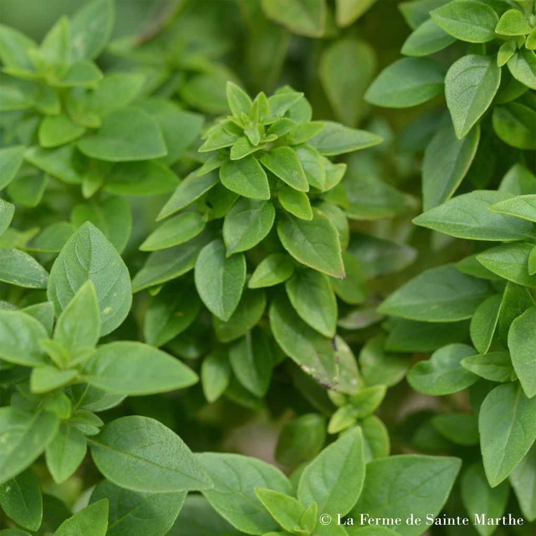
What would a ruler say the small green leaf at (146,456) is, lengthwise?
Around 2.1 cm.
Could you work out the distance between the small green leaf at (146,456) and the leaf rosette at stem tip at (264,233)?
Around 4.7 cm.
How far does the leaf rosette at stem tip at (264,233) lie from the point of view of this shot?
Around 18.7 cm.
